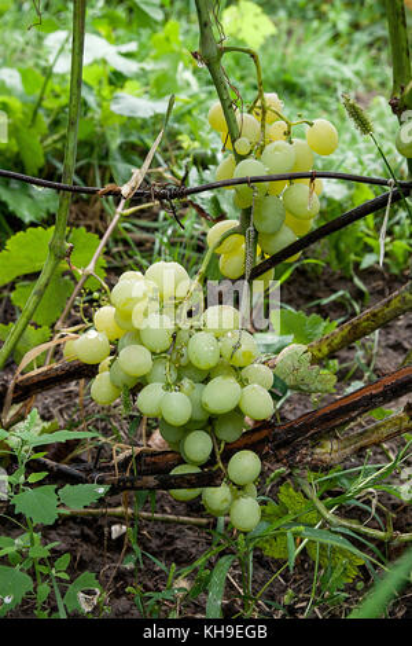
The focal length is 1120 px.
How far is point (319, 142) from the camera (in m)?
0.77
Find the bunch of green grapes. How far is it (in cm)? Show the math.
Position in the image: (183, 380)
Endpoints: (122, 275), (260, 514)
Size in pixels = √((260 - 122)² + (514 - 275)²) = 276 px
True size ≈ 18.3 cm
Distance = focal length · true size / size in pixels = 1120 · 18.3 / 276 = 74.3 cm
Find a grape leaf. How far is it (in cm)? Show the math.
Position in the image: (302, 371)
Endpoints: (278, 355), (333, 391)
Size in pixels = √((333 - 278)² + (391 - 355)²) = 66 px
True size ≈ 4.7 cm
Distance = focal length · true size / size in pixels = 1120 · 4.7 / 66 = 79.8 cm
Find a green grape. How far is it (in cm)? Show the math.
Position in the image: (250, 172)
Endpoints: (249, 158), (252, 194)
Size in pixels = √((252 - 249)² + (194 - 158)²) = 36 px
True size ≈ 2.4 cm
Distance = focal length · true size / size in pixels = 1120 · 2.4 / 36 = 74.7 cm
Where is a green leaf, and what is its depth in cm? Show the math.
Position in the image: (217, 586)
Endpoints: (210, 617), (227, 554)
Size in pixels = √((227 - 210)² + (617 - 554)²) = 65 px
True size ≈ 4.4 cm
Distance = focal length · true size / size in pixels = 1120 · 4.4 / 65 = 75.8 cm
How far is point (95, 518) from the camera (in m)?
0.88
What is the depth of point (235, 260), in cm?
80.0
